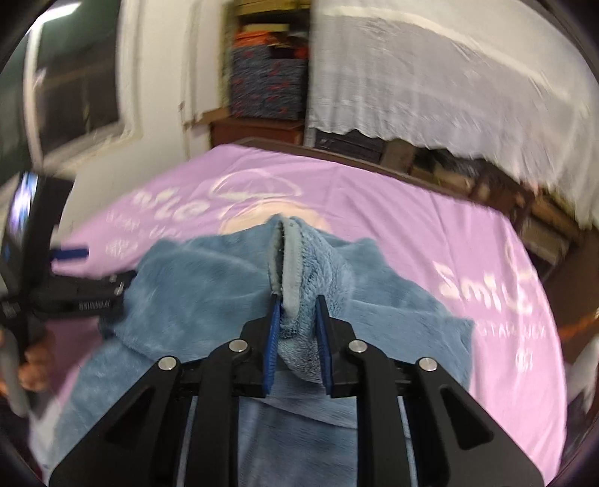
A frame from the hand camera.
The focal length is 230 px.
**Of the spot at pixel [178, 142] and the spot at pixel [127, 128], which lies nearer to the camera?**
spot at pixel [127, 128]

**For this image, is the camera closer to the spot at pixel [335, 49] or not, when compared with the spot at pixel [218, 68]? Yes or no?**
Yes

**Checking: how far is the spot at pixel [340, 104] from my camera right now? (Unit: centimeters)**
94.6

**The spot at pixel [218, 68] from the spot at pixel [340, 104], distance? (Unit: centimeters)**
85.6

